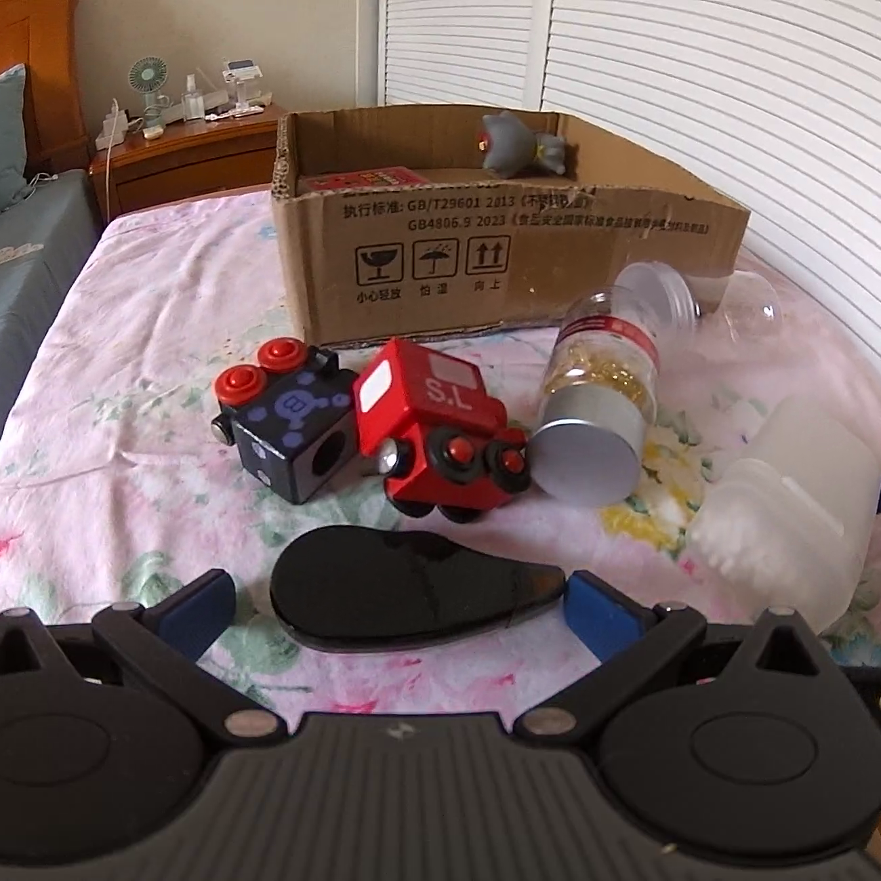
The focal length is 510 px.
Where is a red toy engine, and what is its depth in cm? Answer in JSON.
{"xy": [441, 442], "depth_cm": 14.1}
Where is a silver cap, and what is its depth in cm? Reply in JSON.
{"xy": [584, 451], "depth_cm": 15.1}
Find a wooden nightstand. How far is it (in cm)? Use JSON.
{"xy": [196, 157], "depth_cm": 87.3}
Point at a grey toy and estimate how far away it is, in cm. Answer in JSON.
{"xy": [509, 145], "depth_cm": 34.8}
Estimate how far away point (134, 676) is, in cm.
7.0
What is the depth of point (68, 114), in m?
0.78
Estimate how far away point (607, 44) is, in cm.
48.5
